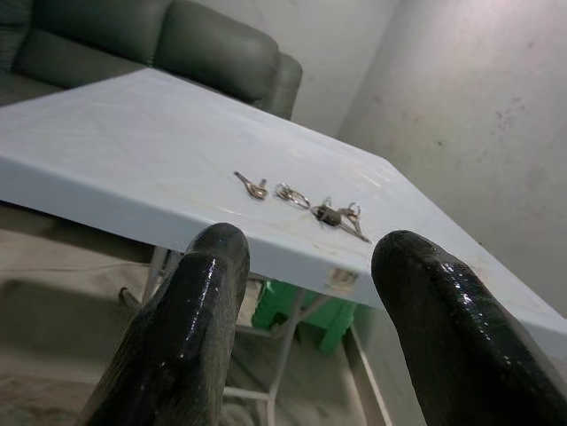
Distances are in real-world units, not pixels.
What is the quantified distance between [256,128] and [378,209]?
35.0 cm

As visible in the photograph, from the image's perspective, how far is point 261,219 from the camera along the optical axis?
0.40 metres

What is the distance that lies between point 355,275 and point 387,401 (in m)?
0.90

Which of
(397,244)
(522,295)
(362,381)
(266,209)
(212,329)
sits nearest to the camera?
(212,329)

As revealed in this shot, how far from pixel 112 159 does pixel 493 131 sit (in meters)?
1.04

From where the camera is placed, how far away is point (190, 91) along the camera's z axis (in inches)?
33.99

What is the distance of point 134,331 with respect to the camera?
2.41 inches

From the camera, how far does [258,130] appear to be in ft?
2.57

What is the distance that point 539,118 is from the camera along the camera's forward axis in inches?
36.11

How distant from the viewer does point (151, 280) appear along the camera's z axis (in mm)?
819

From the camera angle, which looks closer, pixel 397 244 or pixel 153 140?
pixel 397 244

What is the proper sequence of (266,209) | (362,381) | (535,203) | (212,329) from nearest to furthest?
(212,329), (266,209), (535,203), (362,381)

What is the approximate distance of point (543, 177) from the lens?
0.86 metres

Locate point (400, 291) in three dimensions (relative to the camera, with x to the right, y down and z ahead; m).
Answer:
(0.028, 0.019, 0.089)

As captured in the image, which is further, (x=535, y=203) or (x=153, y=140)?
(x=535, y=203)

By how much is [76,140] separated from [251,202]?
0.20 meters

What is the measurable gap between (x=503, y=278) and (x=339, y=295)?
32.7cm

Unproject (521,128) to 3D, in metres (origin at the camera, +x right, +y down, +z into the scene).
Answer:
(0.620, -0.226, 0.959)

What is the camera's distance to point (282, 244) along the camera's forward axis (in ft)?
1.20

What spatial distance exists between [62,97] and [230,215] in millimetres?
308

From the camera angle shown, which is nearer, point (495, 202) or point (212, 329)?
point (212, 329)

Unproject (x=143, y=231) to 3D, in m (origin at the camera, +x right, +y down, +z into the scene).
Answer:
(-0.133, 0.017, 0.330)

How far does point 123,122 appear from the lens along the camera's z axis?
492 mm
